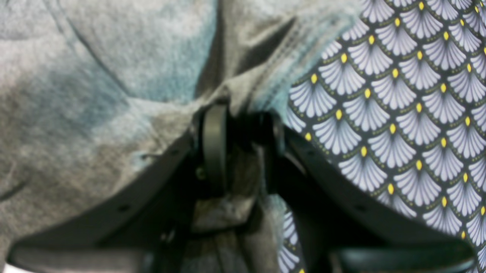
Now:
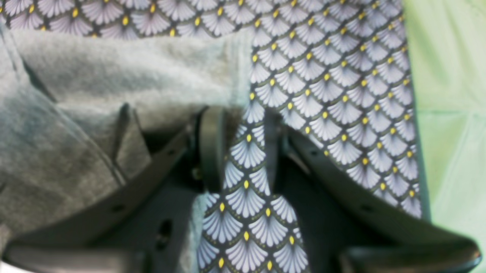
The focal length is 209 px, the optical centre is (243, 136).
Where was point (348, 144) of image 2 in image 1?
[472, 130]
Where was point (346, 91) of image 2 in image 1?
[472, 57]
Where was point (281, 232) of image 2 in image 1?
hidden
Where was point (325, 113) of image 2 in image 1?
[443, 85]
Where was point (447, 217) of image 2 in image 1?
out of view
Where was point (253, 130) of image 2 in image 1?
[345, 104]
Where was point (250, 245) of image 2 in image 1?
hidden
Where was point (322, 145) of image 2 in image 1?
[438, 130]
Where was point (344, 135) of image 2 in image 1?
[467, 118]
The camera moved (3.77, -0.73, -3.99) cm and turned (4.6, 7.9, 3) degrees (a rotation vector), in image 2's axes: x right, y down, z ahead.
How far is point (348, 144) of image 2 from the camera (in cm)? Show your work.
In image 1: (472, 130)
Lens distortion: too large to triangulate
Depth ≈ 20.6 cm
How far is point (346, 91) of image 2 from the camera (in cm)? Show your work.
In image 1: (472, 57)
Lens distortion: too large to triangulate
Depth ≈ 21.9 cm
